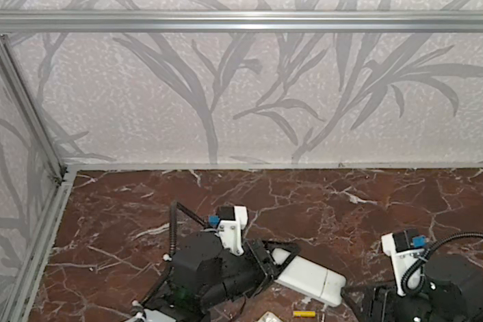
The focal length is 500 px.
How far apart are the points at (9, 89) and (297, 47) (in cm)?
61.4
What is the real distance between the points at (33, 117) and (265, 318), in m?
0.686
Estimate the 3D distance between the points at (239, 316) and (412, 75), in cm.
66.2
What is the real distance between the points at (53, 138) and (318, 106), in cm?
63.9
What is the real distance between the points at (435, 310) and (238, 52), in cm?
67.4
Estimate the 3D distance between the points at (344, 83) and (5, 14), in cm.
69.4
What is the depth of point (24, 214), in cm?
115.5
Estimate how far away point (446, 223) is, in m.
1.146
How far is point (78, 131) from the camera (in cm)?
120.7
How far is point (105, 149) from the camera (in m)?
1.252
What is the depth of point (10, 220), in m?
1.102
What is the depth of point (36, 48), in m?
1.031
